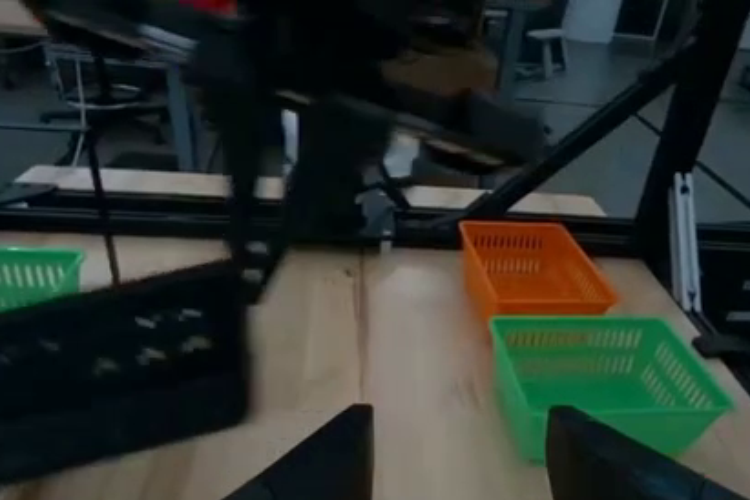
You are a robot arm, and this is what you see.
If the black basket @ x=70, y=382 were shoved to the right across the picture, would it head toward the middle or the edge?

The middle

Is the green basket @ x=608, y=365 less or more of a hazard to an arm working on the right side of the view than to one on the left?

More

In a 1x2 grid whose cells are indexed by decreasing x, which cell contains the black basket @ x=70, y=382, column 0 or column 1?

Column 1

